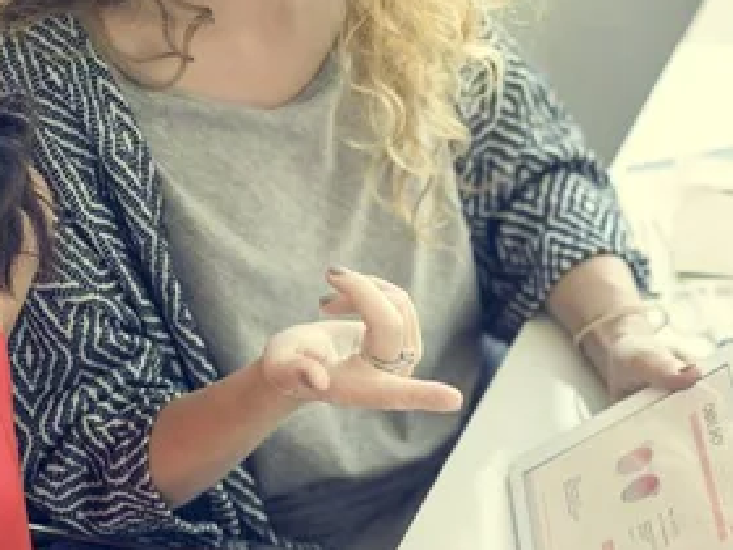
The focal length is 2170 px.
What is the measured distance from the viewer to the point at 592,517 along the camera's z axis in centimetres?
169

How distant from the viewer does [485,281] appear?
2.09 meters

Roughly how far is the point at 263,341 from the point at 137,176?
0.63 feet

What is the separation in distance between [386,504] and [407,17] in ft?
1.48

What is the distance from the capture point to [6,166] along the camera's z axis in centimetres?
166

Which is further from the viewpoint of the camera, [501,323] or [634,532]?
[501,323]

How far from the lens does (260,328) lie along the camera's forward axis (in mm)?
1939

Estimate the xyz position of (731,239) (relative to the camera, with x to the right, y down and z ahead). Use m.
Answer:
(0.35, -0.03, 2.05)

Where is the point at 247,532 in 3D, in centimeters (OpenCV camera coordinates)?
(-11, 23, 194)

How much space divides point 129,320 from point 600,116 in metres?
1.24

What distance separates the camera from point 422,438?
2.02 m

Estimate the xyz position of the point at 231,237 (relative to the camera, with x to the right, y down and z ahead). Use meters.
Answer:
(-0.12, -0.03, 1.92)

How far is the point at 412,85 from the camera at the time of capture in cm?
196

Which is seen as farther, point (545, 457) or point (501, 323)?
point (501, 323)

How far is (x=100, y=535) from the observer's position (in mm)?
1872

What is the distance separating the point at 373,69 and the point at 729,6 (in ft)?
2.10

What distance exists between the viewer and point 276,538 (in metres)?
1.96

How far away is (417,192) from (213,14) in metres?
0.25

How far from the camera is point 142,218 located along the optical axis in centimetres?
187

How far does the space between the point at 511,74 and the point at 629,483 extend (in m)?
0.52
